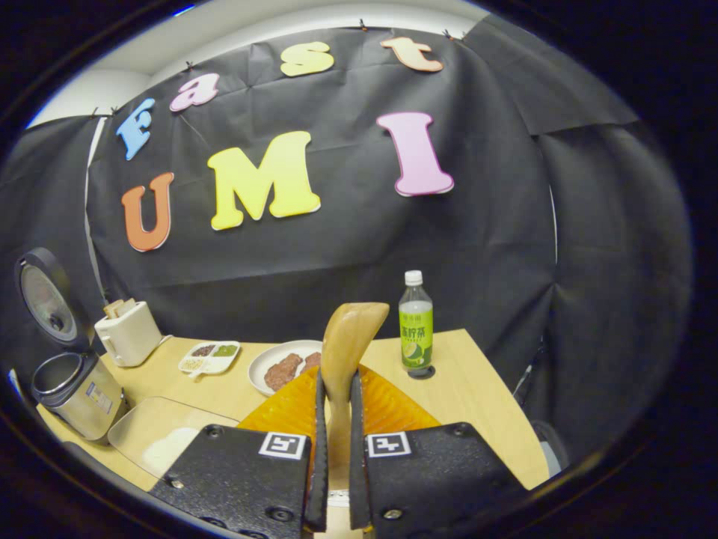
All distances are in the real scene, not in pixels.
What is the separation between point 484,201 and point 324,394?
715 mm

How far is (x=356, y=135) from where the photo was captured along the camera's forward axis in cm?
61.6

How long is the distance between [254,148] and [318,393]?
0.805 metres

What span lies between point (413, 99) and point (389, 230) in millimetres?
516

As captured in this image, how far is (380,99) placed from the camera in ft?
1.922

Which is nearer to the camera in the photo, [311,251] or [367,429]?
[367,429]

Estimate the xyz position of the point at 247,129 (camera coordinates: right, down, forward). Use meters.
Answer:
(-0.364, -0.546, 0.619)

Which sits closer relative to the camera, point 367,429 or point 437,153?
point 367,429

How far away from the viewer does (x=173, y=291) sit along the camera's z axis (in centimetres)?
67.2

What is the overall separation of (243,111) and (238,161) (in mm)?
246

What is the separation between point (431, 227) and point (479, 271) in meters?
0.211

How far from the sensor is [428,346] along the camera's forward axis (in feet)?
1.384

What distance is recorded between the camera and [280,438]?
0.190ft

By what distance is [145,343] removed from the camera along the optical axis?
477 millimetres

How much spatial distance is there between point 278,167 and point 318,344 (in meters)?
0.590

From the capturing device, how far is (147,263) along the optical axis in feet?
2.125

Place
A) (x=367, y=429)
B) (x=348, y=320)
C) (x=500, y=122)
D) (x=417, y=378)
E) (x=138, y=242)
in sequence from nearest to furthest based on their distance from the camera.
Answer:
(x=367, y=429), (x=348, y=320), (x=417, y=378), (x=500, y=122), (x=138, y=242)

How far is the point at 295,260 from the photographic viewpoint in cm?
67.8

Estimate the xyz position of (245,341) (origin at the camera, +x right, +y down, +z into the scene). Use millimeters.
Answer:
(-383, 281, 718)

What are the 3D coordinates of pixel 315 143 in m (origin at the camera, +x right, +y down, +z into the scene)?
(-0.121, -0.436, 0.628)

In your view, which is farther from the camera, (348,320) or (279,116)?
(279,116)

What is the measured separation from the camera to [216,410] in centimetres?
31.4

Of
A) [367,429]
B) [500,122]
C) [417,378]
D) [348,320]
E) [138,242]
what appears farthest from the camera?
[138,242]
